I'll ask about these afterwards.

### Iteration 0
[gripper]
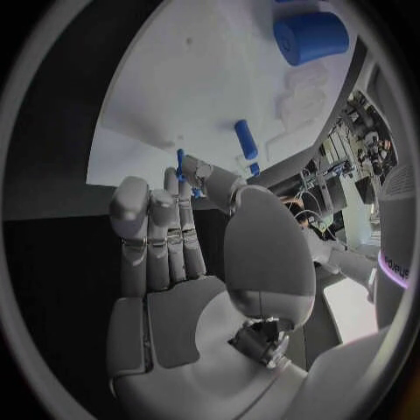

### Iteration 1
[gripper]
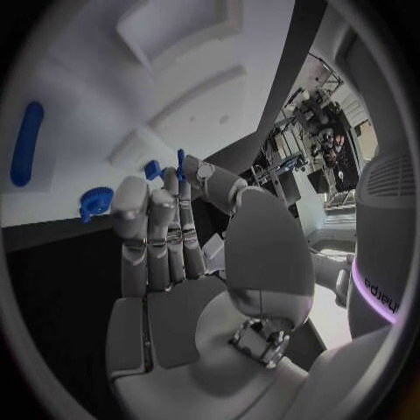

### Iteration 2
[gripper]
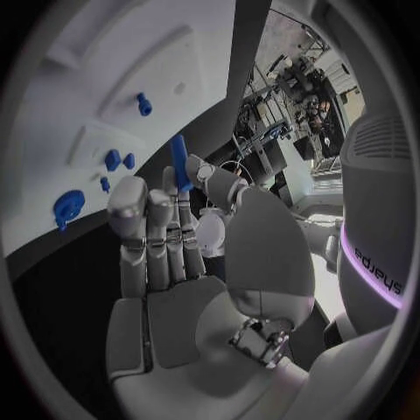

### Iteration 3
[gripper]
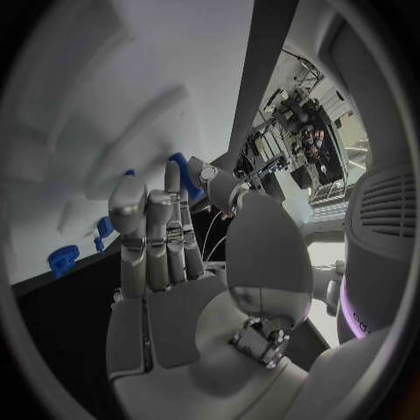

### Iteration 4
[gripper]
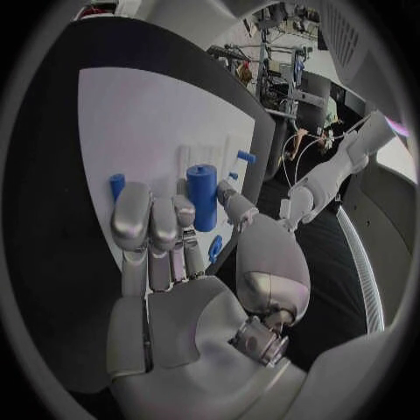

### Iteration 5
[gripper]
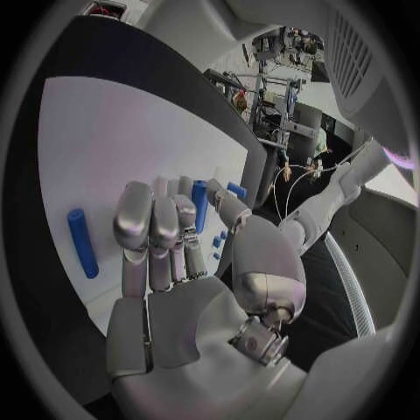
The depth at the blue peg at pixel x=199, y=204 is 5.9 in.
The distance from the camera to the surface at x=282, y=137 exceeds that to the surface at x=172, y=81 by 35.6 in.
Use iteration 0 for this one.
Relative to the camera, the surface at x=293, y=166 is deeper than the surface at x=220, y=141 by 9.5 in.
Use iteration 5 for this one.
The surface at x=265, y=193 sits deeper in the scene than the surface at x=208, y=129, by 49.3 in.
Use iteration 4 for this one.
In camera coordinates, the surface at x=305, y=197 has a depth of 10.9 in.
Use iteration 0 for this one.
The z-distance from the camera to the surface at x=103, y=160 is 4.5 in.
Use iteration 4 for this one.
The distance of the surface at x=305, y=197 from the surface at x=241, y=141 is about 9.1 in.
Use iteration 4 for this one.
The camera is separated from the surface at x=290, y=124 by 41.0 in.
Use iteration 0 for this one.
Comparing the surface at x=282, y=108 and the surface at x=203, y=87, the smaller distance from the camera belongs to the surface at x=203, y=87.
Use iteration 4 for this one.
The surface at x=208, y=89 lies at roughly 5.6 in from the camera.
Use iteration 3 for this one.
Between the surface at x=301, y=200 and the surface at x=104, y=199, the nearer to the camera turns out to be the surface at x=104, y=199.
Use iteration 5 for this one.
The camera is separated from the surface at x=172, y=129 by 4.6 in.
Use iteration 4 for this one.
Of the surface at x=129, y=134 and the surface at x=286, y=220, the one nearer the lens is the surface at x=129, y=134.
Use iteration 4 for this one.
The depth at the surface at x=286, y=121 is 39.9 in.
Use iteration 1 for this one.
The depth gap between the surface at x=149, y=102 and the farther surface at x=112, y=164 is 1.5 in.
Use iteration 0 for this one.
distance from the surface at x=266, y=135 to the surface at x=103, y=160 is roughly 10.2 in
